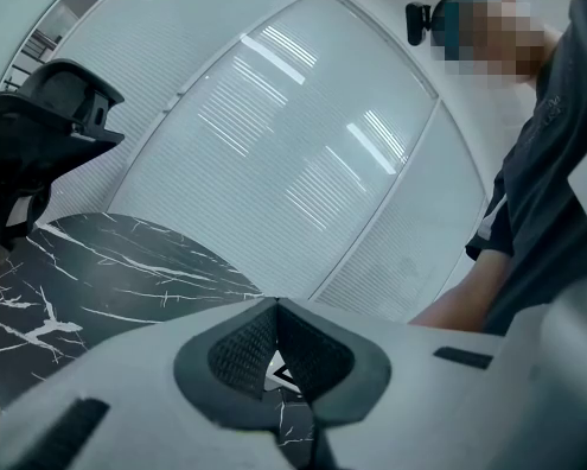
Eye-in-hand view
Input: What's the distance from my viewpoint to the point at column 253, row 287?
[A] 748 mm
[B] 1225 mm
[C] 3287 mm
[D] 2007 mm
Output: [A] 748 mm
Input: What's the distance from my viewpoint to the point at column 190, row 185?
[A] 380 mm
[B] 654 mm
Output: [B] 654 mm
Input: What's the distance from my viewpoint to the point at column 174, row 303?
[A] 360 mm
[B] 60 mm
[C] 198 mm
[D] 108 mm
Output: [A] 360 mm
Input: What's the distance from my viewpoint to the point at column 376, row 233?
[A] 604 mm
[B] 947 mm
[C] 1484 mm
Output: [B] 947 mm
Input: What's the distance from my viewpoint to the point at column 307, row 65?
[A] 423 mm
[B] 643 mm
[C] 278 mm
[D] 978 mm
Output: [B] 643 mm
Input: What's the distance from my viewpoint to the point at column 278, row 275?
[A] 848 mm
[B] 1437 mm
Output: [A] 848 mm
